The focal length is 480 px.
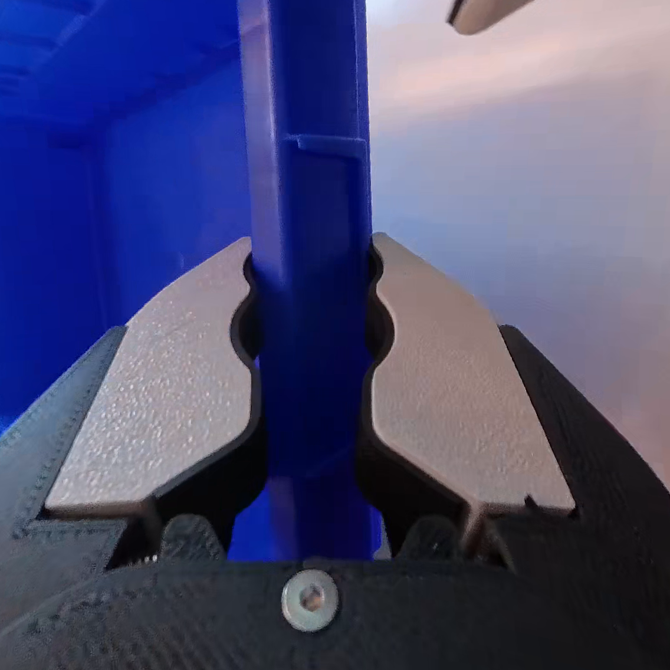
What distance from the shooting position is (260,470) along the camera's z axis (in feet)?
0.265

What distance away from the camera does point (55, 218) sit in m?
0.304

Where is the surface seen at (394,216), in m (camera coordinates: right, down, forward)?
(0.031, -0.066, 0.248)

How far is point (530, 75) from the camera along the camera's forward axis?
185 mm

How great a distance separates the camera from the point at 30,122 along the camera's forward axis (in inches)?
11.03

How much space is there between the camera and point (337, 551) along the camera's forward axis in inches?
5.04

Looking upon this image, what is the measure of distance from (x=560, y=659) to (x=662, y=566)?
2.1cm

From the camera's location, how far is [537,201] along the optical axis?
0.195 m

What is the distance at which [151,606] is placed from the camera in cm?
5.3

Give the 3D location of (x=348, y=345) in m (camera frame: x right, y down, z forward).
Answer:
(0.003, 0.001, 0.120)

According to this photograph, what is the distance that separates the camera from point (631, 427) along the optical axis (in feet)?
0.622

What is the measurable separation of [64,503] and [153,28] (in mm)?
170

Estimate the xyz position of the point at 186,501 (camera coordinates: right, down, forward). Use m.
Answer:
(-0.021, 0.022, 0.068)

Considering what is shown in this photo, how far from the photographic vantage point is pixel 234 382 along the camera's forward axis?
0.082m
